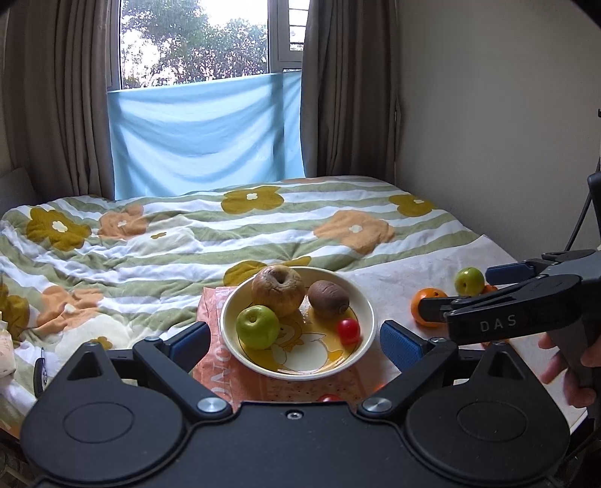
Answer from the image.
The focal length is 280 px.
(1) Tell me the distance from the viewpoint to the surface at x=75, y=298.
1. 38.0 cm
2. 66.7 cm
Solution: 2
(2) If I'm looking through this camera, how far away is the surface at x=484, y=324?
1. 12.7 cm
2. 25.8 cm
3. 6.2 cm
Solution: 1
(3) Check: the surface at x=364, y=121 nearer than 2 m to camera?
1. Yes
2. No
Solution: 1
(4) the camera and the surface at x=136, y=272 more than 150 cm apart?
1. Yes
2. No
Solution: 2
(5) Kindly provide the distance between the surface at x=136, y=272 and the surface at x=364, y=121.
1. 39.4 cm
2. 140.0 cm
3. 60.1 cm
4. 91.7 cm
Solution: 2
